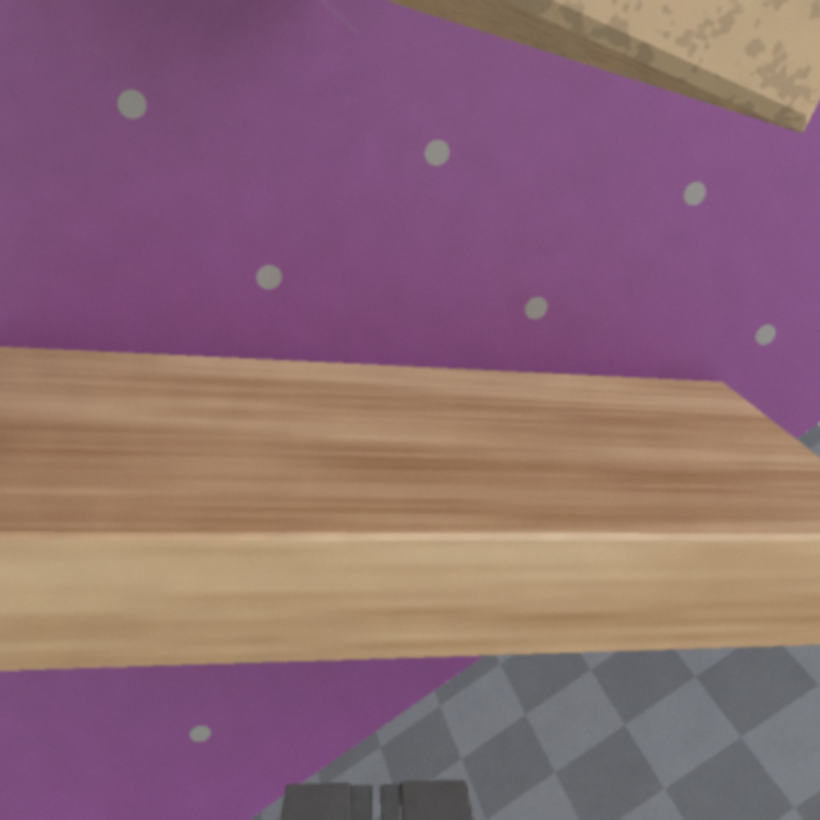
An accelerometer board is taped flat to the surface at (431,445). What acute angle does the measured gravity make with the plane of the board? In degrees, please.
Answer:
0
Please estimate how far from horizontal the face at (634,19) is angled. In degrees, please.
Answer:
0
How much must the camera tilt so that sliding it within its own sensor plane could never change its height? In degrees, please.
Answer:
29
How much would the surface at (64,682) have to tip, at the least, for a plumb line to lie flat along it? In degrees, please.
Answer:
90
